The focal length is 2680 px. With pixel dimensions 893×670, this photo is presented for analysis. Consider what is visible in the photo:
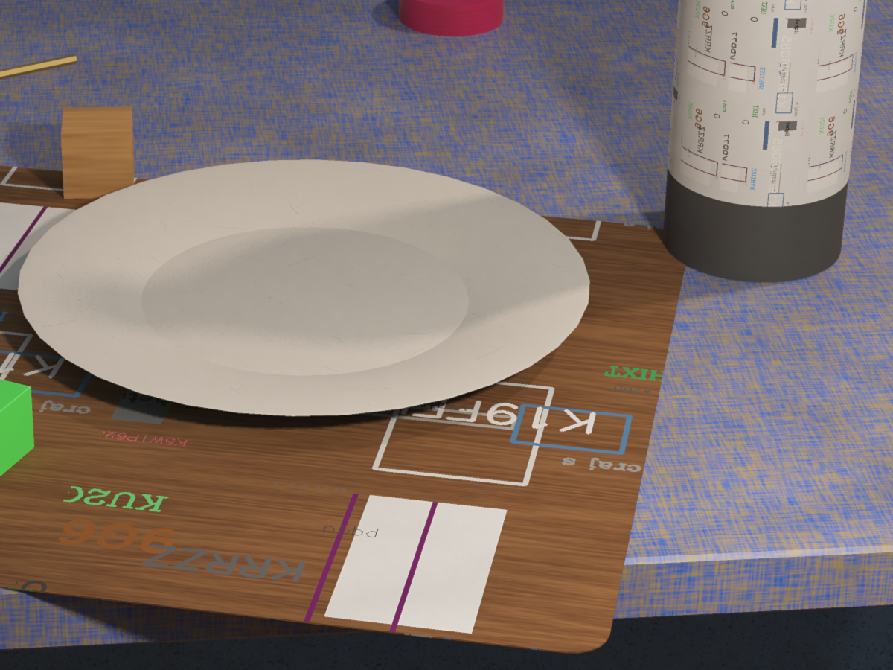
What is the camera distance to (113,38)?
1548 millimetres

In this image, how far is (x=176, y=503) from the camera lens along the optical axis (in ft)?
3.59

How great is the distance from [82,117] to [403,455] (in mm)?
320

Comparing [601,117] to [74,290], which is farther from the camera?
[601,117]

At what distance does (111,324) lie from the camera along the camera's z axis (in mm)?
1211

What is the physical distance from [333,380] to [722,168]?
0.22 meters

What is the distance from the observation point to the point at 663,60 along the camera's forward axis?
1.54 m

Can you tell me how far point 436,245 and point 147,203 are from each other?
0.14m

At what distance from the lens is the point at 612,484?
1117 millimetres

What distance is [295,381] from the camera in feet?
3.85

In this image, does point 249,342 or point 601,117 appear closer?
point 249,342

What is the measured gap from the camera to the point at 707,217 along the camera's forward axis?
4.204 feet

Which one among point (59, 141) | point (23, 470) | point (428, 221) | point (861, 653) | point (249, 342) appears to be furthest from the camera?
point (861, 653)

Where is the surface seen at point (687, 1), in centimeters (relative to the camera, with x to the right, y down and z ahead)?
(11.3, -15.5, 125.1)

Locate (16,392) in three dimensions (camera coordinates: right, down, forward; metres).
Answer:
(-0.178, 0.024, 1.113)

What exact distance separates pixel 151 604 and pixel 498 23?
63.6cm

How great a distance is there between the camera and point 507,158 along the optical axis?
141.0 cm

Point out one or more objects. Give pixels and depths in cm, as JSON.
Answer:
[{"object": "block", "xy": [97, 151], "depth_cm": 134.2}]
